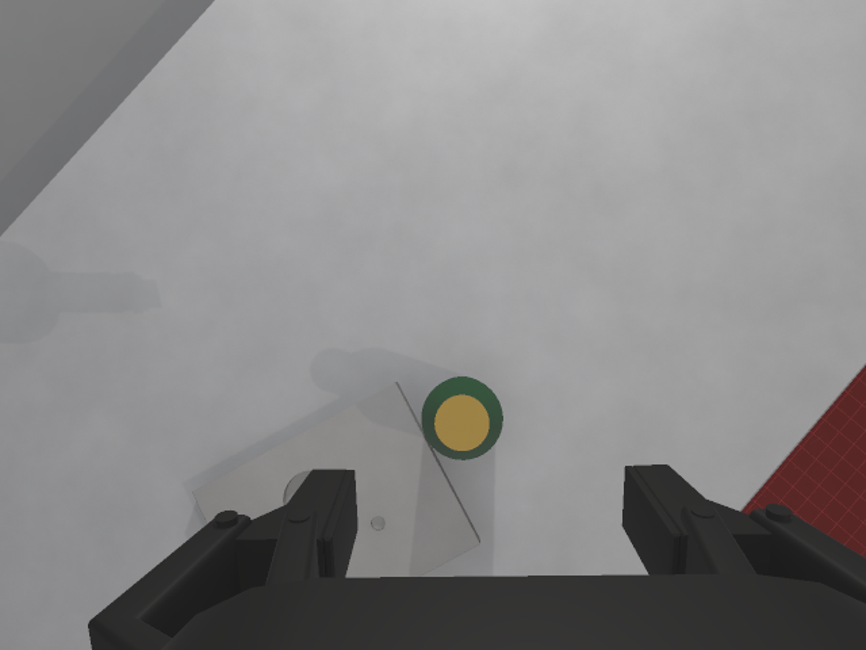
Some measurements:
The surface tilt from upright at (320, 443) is 90 degrees.
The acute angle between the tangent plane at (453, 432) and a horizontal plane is 0 degrees.
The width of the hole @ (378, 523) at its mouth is 1.0 cm.
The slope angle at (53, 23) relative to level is 90 degrees.
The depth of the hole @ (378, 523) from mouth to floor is 0.3 cm.
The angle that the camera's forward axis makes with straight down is 5 degrees.
